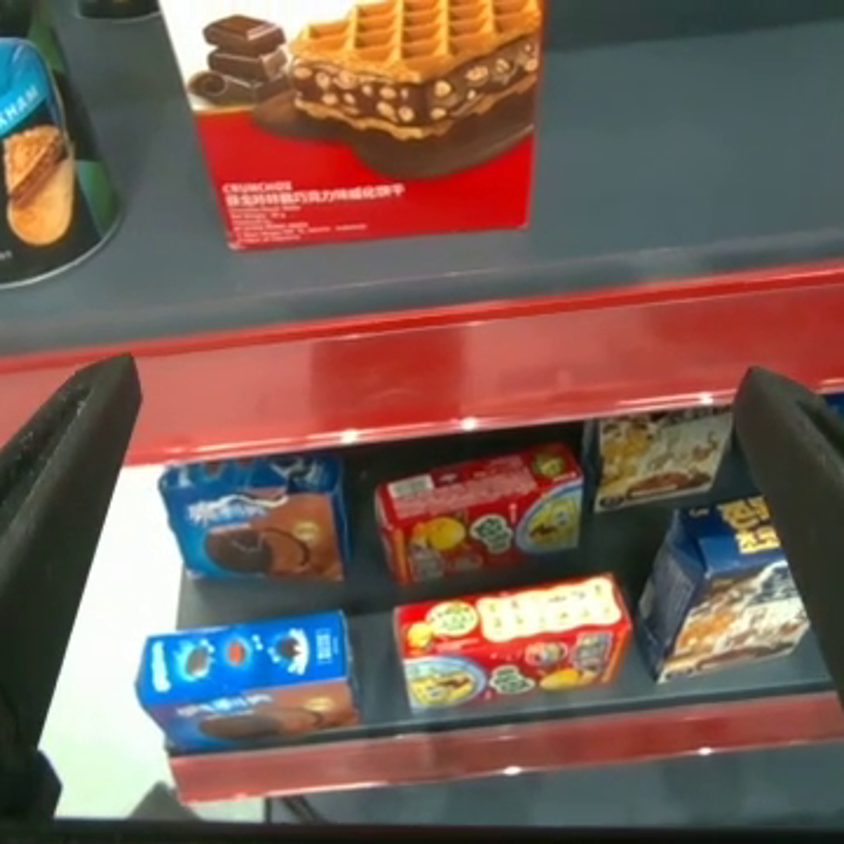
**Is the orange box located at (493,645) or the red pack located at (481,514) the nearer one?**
That's the orange box.

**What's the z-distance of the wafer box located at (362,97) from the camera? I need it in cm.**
The camera is 20.7 cm from the wafer box located at (362,97).

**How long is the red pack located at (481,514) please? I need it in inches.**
Around 5.9 in long.

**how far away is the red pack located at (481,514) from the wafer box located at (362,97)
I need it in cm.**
Roughly 39.4 cm.

